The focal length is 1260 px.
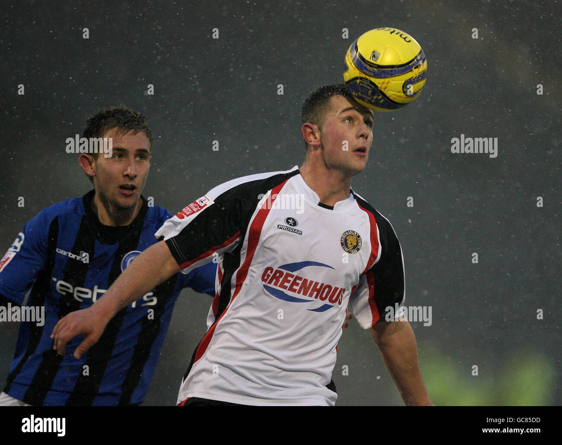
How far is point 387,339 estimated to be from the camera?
6.54 meters

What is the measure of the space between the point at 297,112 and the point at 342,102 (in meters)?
5.44

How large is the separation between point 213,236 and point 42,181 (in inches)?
216

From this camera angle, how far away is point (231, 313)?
5.96 meters

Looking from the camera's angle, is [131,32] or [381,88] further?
[131,32]

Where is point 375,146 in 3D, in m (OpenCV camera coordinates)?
(0.88, -0.71, 11.80)

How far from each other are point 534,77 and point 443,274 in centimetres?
223

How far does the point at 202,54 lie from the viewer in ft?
38.3

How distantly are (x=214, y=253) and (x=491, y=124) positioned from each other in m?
6.43

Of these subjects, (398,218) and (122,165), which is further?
(398,218)

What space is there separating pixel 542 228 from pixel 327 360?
619 cm

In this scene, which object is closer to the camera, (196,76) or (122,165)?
(122,165)

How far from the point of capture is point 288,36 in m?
11.8

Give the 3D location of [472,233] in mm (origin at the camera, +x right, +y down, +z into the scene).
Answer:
(1780, 107, 11680)

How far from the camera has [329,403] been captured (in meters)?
6.08

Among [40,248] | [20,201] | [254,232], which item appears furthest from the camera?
[20,201]

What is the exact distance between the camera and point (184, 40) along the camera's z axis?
1165cm

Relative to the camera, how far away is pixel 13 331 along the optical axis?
1137 cm

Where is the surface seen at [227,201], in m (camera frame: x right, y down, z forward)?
(-0.26, -0.10, 5.96)

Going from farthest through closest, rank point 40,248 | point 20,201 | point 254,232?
point 20,201 > point 40,248 > point 254,232

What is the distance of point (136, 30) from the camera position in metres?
11.6

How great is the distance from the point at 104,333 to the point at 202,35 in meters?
5.03

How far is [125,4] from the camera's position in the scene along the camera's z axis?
38.3 ft
